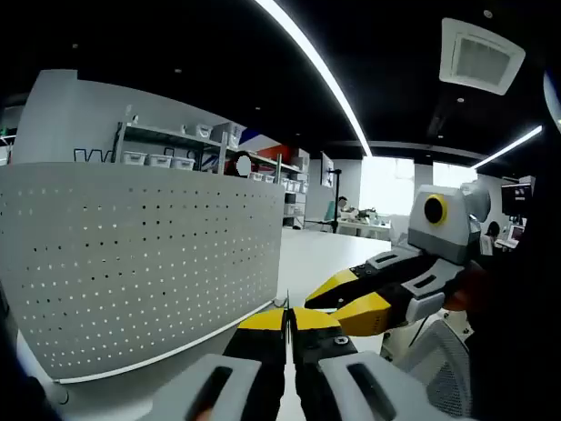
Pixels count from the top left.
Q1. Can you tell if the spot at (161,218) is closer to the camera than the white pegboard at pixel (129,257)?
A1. no

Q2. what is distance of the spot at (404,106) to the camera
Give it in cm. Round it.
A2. 267 centimetres

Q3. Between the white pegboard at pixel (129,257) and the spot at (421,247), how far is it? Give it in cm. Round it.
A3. 38 centimetres

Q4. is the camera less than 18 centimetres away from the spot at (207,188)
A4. no

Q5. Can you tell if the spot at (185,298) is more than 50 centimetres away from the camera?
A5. no

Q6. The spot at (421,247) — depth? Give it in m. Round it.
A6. 0.15 metres

